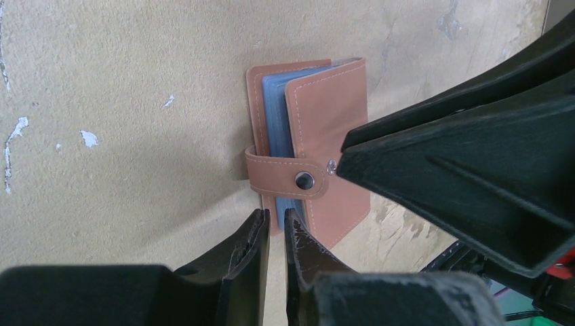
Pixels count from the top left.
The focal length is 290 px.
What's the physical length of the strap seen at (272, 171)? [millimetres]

43mm, roughly.

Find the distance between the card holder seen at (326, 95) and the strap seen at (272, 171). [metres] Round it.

About 0.05m, straight-line.

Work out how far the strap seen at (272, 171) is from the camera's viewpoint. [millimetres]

Approximately 149mm.

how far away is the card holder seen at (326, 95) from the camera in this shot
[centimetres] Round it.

Around 15cm.

